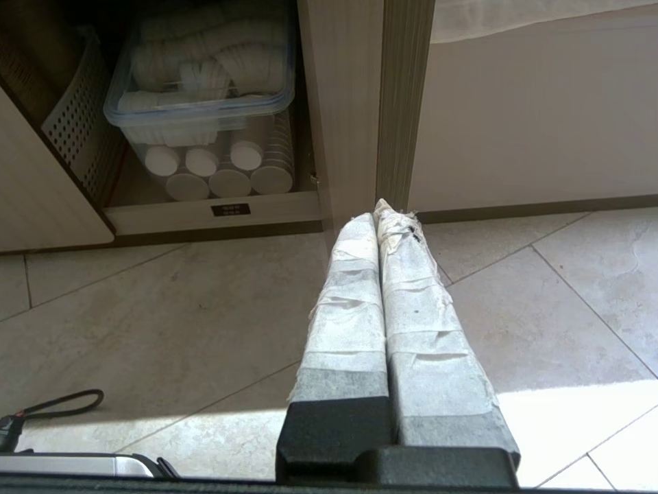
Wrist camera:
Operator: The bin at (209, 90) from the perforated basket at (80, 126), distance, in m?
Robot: The distance is about 0.267 m.
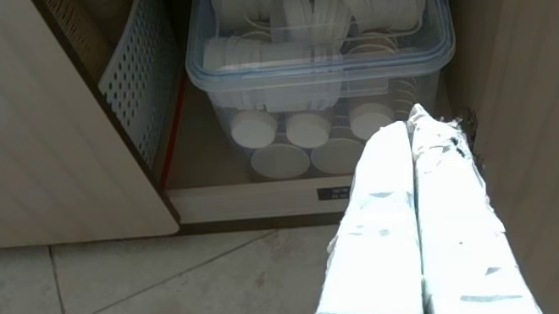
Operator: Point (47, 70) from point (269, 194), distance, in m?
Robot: The distance is about 0.327 m.
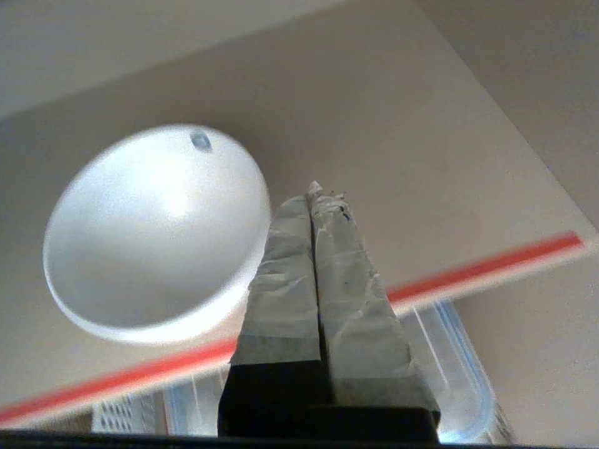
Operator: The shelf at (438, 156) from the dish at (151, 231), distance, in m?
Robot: The distance is about 0.192 m.
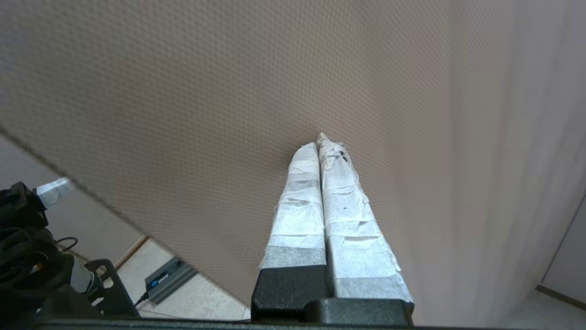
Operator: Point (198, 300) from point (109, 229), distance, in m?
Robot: The distance is about 0.523 m.
